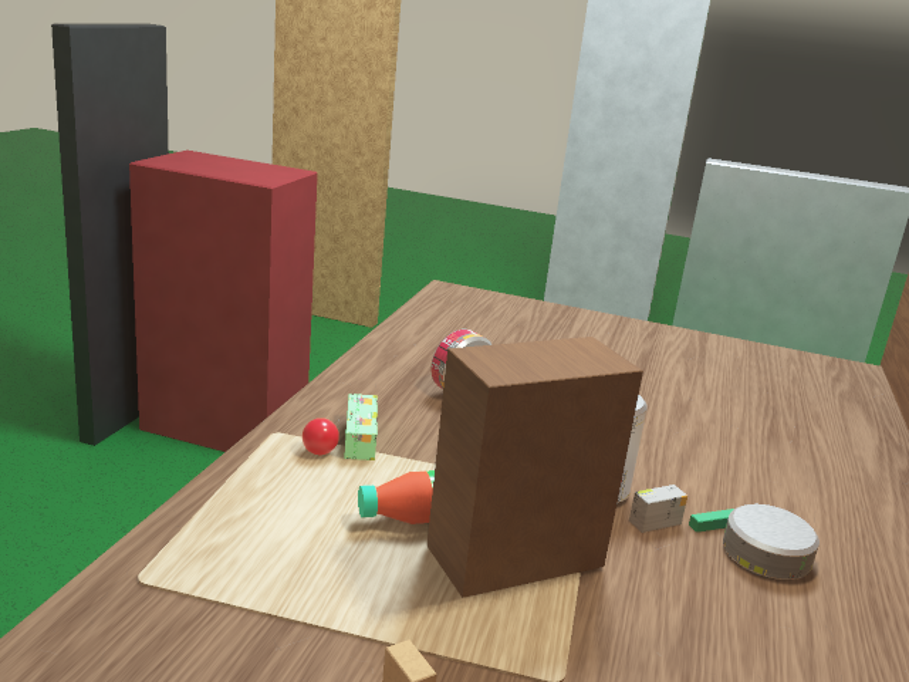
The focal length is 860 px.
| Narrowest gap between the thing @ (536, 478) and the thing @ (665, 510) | 0.07 metres |
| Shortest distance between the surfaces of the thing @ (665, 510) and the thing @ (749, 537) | 0.04 metres |
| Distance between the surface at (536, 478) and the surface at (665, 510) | 0.21 metres |
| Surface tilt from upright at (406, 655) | 90 deg |
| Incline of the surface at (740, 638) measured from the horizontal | 0 deg |
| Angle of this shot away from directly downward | 68 deg |
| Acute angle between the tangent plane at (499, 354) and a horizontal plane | 0 deg |
